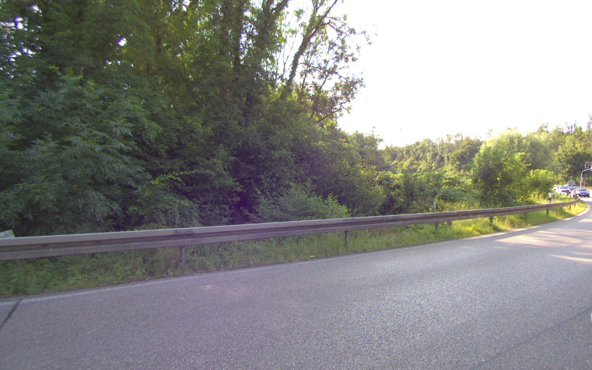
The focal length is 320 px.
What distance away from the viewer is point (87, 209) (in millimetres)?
6038

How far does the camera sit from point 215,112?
13949 millimetres

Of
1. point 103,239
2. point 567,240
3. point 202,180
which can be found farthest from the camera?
point 202,180

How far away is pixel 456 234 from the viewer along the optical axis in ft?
34.0

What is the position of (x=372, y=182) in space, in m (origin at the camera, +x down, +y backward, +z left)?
(-0.22, -28.28, -6.85)

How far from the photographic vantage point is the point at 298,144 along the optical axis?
1872 centimetres

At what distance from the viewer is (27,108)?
7117 millimetres

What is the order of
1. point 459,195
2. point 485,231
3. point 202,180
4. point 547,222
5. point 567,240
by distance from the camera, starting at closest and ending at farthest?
point 567,240 < point 485,231 < point 202,180 < point 547,222 < point 459,195

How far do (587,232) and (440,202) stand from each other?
7337 millimetres

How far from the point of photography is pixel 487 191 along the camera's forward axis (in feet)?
60.3

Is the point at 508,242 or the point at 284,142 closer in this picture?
the point at 508,242

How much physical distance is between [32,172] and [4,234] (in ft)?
3.88

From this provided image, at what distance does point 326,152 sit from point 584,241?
10.5 meters

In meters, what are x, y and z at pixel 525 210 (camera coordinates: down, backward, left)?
(1.38, -17.42, -12.67)

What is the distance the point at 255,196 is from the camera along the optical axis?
1238 cm

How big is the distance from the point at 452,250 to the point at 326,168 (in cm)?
967

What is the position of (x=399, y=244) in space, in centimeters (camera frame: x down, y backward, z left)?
(151, -833, -272)

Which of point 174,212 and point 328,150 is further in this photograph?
point 328,150

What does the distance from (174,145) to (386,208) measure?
1469 cm

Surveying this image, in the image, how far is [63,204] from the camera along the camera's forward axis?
18.9ft

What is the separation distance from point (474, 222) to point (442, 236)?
8.87ft

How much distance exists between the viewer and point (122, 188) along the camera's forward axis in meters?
9.05

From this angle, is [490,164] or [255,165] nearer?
[255,165]
